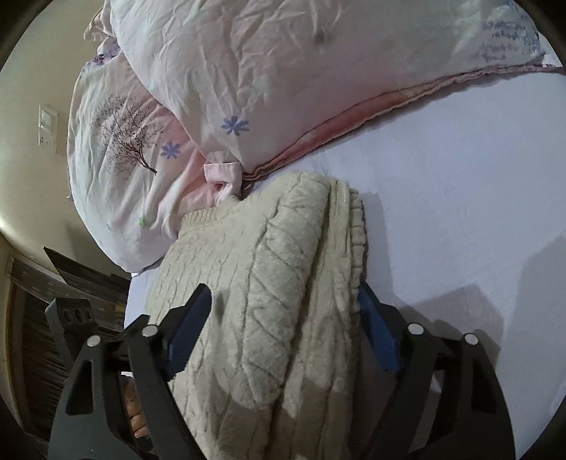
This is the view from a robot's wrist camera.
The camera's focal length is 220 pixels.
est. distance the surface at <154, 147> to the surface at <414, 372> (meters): 0.328
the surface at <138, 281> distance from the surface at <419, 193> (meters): 0.655
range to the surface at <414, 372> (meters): 0.050
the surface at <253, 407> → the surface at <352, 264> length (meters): 0.091
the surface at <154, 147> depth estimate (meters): 0.239
